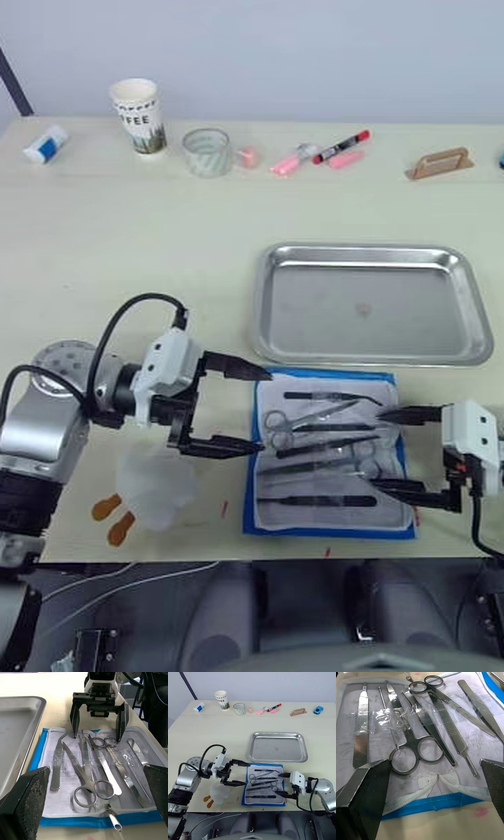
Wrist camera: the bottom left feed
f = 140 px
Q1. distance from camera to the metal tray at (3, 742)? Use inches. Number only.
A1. 9

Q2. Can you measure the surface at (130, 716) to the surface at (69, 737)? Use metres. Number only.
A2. 0.15

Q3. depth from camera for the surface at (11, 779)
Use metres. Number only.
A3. 0.16

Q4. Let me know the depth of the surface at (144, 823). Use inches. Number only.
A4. 5

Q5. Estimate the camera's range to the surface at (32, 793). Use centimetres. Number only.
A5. 7

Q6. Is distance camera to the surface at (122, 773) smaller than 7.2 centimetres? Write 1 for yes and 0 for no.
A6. 0

